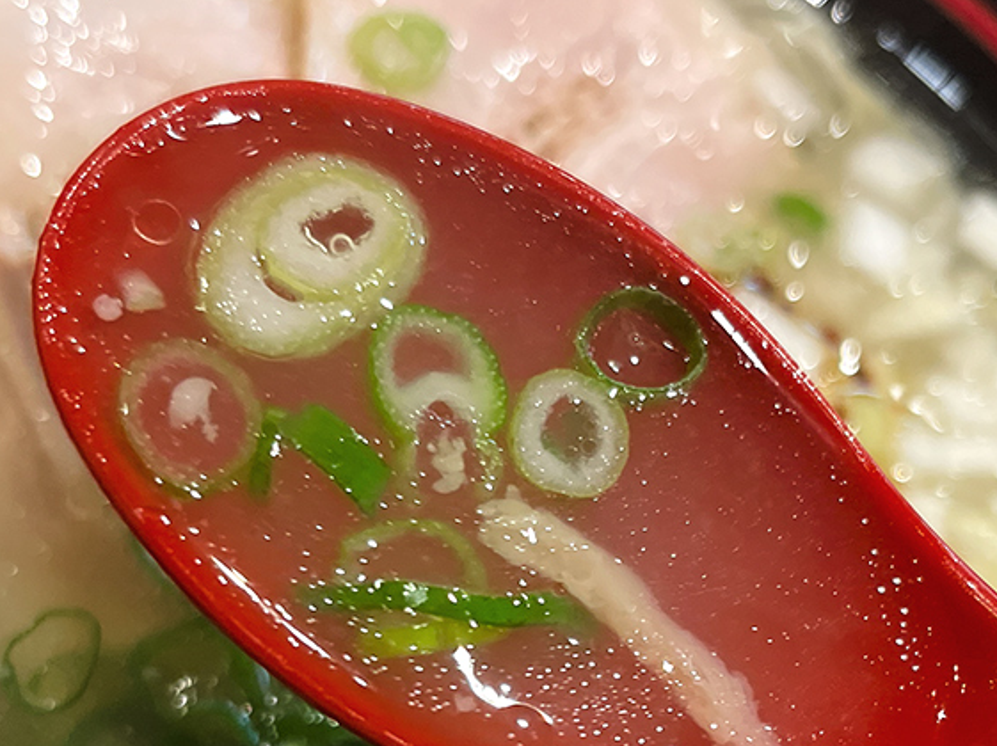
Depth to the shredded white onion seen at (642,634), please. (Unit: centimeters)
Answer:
14.1 centimetres
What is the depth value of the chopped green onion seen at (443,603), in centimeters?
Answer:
13.8 centimetres
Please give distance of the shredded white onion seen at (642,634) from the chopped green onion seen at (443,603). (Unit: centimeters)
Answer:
1.6 centimetres
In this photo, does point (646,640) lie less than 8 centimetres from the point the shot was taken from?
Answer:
No
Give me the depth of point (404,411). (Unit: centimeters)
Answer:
14.3 centimetres
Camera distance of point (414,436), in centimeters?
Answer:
14.3 centimetres
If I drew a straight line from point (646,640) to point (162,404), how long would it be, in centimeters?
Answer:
4.3 centimetres
